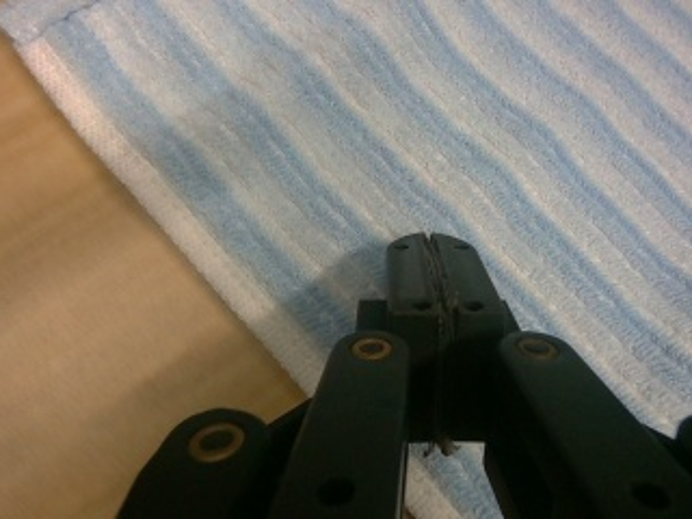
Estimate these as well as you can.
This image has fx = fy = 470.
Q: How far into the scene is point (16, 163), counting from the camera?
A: approx. 11.2 centimeters
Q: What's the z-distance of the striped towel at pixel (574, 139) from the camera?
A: approx. 13.1 centimeters
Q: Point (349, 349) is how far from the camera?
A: approx. 7.4 centimeters
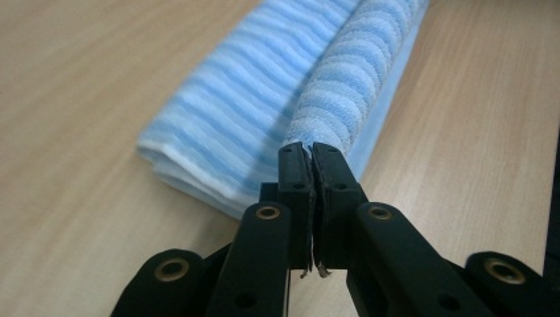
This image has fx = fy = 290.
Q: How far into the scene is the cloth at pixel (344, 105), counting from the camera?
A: approx. 15.6 centimeters
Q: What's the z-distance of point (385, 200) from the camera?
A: approx. 17.5 centimeters
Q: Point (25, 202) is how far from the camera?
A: approx. 15.9 centimeters
